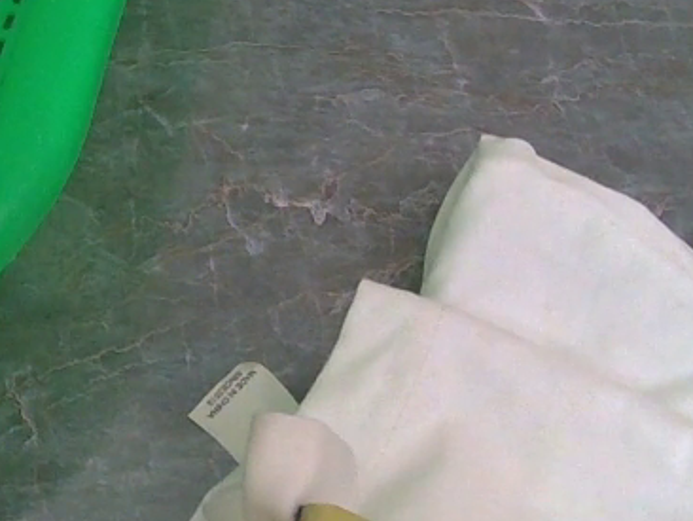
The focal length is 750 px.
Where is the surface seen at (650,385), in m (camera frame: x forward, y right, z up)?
(0.222, 0.088, -0.036)

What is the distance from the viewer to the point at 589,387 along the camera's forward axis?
0.211m

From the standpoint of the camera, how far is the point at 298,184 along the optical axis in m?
0.251

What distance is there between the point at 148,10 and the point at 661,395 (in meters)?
0.214

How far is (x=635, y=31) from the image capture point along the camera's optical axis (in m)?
0.320

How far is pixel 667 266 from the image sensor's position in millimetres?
233

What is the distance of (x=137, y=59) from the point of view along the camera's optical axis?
0.846 feet

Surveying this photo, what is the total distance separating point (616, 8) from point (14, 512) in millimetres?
296

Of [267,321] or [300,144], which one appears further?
[300,144]

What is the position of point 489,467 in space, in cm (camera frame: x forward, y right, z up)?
(19.6, 3.7, -5.4)

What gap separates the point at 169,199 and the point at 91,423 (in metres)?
0.075

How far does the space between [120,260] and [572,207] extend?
140mm

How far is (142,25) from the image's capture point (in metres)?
0.265

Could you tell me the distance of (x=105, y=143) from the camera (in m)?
0.241

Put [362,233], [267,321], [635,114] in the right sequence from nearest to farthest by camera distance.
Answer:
[267,321] → [362,233] → [635,114]

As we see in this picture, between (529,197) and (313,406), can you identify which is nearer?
(313,406)

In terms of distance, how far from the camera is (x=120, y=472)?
0.198 meters

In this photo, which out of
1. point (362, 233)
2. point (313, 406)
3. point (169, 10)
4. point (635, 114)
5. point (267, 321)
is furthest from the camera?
point (635, 114)

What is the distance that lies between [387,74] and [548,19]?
0.079 m

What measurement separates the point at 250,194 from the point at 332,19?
0.085 metres

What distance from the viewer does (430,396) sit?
7.80 inches

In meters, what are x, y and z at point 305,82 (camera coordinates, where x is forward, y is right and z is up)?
(0.270, -0.015, 0.064)

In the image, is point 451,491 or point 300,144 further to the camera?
point 300,144
